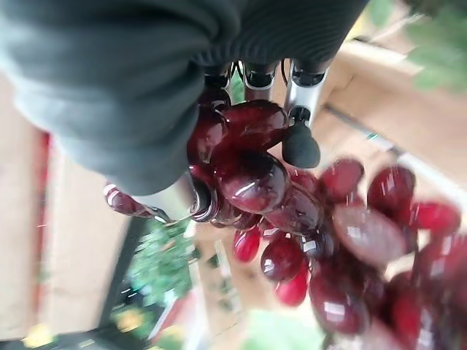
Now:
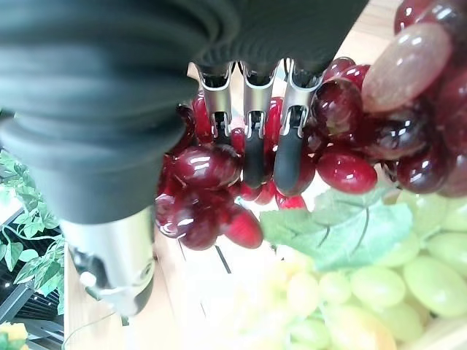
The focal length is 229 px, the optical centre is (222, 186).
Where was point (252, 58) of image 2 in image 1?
on the gripper
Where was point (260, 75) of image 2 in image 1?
on the gripper
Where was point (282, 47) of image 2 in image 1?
on the gripper
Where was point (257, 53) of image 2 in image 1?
on the gripper
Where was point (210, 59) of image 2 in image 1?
on the gripper
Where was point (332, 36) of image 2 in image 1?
on the gripper
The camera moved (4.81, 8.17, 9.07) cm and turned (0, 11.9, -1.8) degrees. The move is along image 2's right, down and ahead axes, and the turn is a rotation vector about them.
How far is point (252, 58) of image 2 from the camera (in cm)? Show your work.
Match in image 1: it moves with the camera, so can't triangulate
Depth ~ 7.1 cm
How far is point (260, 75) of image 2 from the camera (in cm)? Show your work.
Match in image 1: it moves with the camera, so can't triangulate
Depth ~ 9.6 cm
